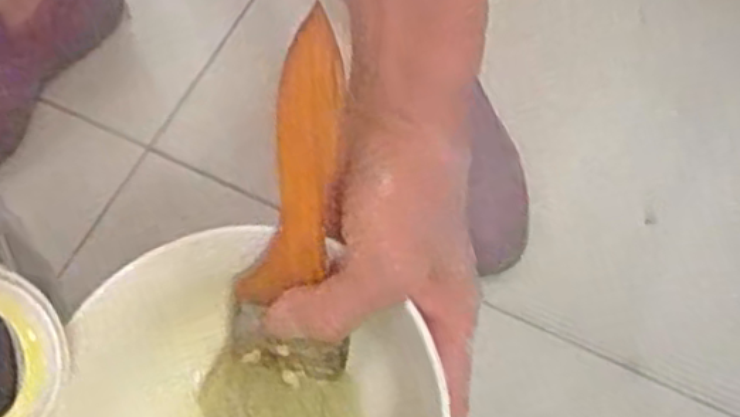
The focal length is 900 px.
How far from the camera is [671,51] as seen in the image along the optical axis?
31.19 inches

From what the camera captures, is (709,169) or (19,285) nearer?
(19,285)

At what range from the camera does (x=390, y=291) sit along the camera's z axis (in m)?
0.312

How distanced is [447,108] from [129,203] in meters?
0.492

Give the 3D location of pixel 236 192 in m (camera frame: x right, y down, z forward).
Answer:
(-0.113, -0.014, 0.761)

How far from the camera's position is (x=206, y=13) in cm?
125.5

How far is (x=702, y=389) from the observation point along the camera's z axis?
27.05 inches

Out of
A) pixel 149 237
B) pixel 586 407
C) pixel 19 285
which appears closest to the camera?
pixel 19 285

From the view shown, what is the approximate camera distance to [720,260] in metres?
0.753

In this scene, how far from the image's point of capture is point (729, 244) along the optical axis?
0.755 m

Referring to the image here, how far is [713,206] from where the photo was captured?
2.508ft

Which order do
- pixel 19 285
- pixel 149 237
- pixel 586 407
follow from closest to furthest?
pixel 19 285
pixel 586 407
pixel 149 237

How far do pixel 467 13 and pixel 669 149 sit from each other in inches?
20.83

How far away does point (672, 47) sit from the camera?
2.605ft

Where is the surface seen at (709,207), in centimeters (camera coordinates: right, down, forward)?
(29.3, -0.1, 76.5)

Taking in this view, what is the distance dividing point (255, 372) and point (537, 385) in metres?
0.368

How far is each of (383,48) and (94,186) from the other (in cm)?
49.3

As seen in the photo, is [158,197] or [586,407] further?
[158,197]

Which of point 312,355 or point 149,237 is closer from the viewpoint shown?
point 312,355

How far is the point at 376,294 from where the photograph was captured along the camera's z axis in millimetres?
308

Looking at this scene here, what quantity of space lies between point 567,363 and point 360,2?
0.445 m

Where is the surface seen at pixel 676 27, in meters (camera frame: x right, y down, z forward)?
(0.276, -0.162, 0.802)

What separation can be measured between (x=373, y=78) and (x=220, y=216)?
0.458m
